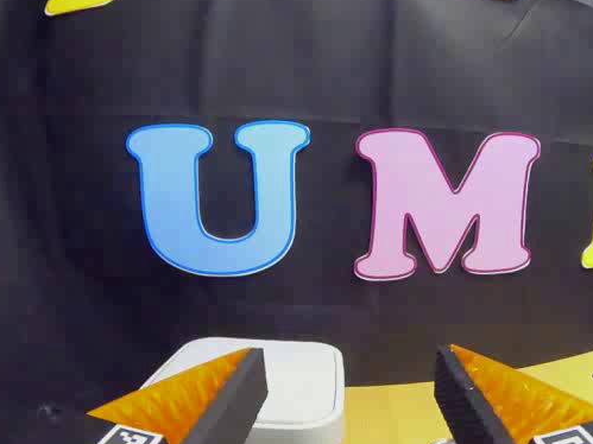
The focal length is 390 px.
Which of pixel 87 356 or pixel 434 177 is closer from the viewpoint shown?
pixel 434 177

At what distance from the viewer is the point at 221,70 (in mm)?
642

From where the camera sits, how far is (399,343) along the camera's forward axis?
28.50 inches

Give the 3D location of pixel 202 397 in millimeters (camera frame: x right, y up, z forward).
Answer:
(-34, -68, 115)

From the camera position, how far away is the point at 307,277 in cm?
70.1

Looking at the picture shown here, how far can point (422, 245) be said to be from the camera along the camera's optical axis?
669mm

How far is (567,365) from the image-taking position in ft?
2.308

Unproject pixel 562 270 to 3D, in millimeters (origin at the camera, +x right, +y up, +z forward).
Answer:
(553, -130, 656)

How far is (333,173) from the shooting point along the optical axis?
0.662 metres

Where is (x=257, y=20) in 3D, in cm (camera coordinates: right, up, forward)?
(-8.7, 42.7, 62.5)

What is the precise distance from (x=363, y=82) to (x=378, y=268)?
0.388m

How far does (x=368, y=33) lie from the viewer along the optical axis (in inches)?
24.20

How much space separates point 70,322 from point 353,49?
2.898ft

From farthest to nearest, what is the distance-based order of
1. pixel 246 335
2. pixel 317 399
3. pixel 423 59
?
1. pixel 246 335
2. pixel 423 59
3. pixel 317 399

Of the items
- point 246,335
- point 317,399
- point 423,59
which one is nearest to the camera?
point 317,399

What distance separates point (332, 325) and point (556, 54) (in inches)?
31.30

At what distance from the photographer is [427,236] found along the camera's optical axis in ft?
2.181

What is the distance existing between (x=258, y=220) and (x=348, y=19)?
458mm

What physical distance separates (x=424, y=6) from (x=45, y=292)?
1.048 metres

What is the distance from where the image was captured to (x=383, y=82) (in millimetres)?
628

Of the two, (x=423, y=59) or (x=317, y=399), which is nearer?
(x=317, y=399)

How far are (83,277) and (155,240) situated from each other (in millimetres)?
216

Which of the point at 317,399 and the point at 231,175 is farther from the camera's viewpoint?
the point at 231,175
